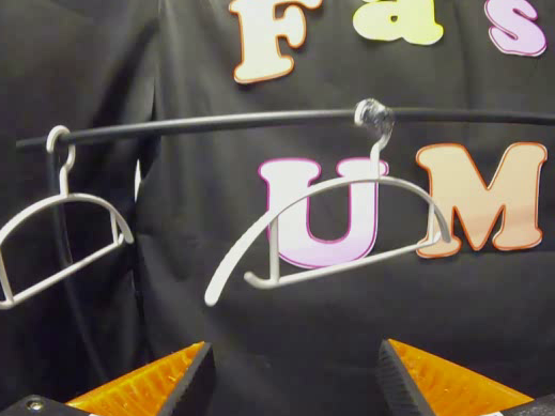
Looking at pixel x=54, y=90 and the rail seen at x=256, y=121, the camera sits closer to the rail seen at x=256, y=121.
The distance between the camera and pixel x=330, y=49 comes out to 30.6 inches.
Pixel x=231, y=229 lies at roughly 34.5 inches from the camera.
